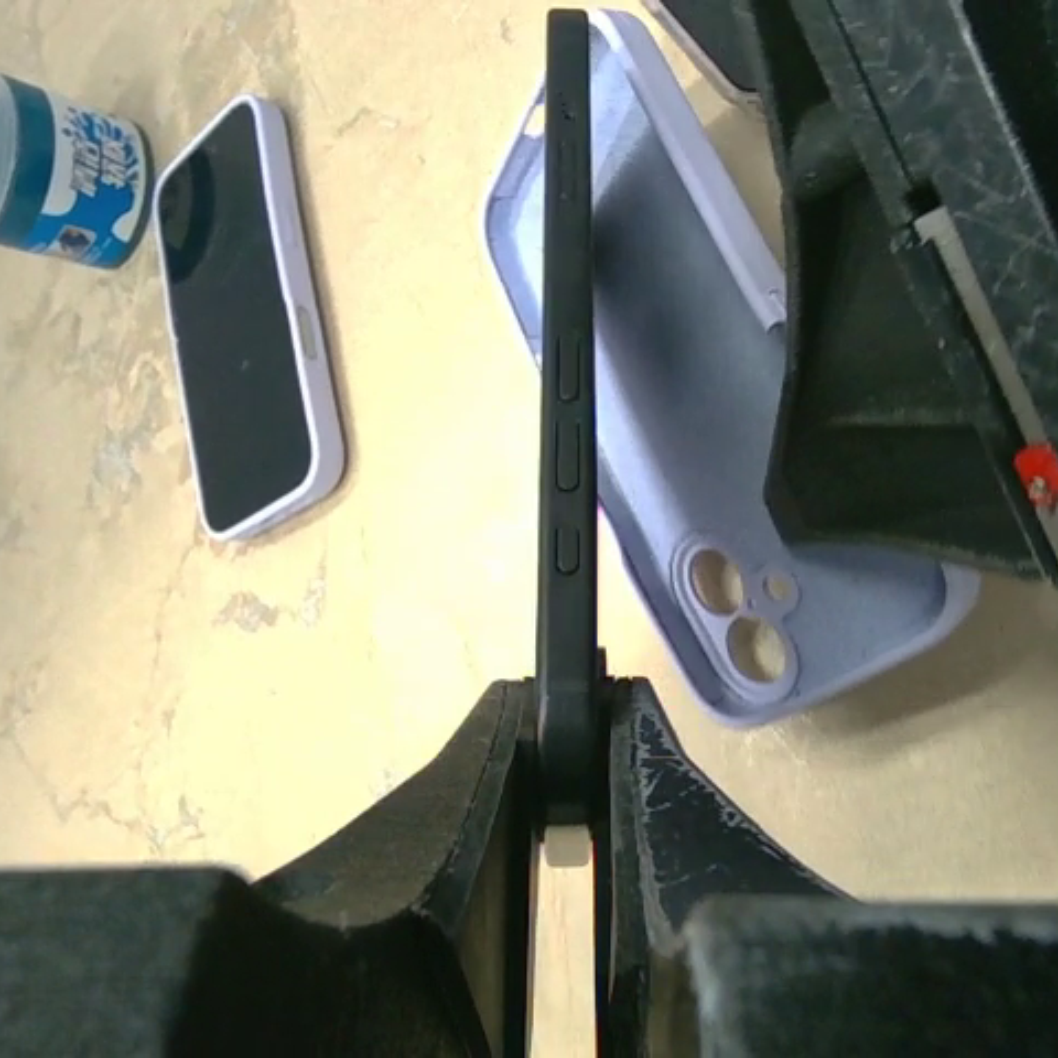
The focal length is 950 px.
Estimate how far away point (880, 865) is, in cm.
20.6
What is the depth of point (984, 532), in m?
0.138
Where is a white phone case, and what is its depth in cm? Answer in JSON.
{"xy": [274, 137], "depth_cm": 32.9}
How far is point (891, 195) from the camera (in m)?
0.110
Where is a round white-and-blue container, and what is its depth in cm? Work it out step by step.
Position in the image: (20, 164)
Edges: (4, 244), (47, 93)
Span in the image = √((47 - 4)² + (244 - 93)²) = 157 px
Actual span ≈ 6.0 cm
Depth = focal length × actual span / span in the image = 950 × 6.0 / 157 = 36.3 cm
